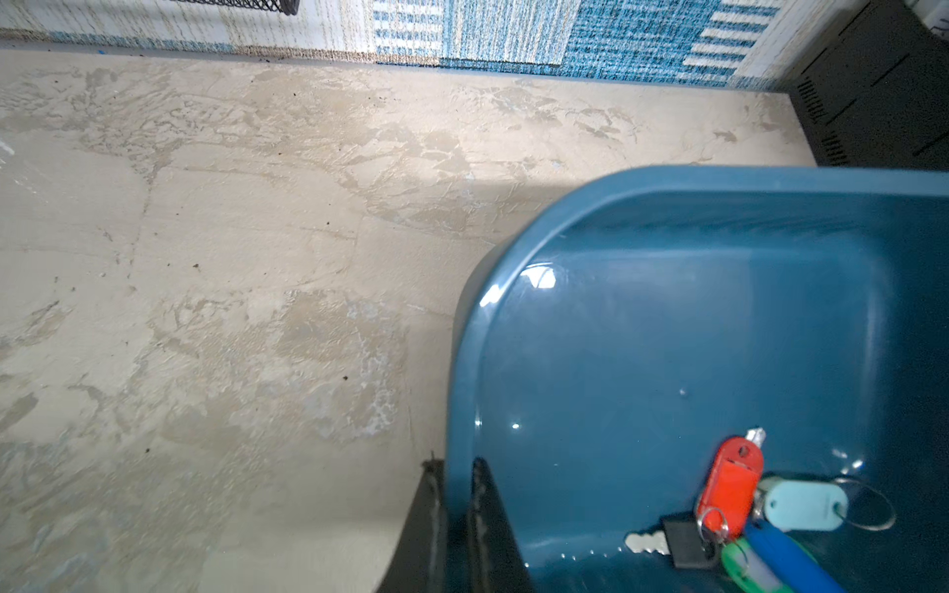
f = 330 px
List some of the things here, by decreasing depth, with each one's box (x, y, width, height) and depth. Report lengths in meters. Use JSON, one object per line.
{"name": "blue white woven rug", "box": [0, 0, 861, 89], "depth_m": 0.354}
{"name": "light teal key tag", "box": [753, 476, 143, 56], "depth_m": 0.149}
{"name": "red key tag", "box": [695, 428, 70, 112], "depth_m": 0.148}
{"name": "green key tag", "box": [721, 537, 73, 56], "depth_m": 0.144}

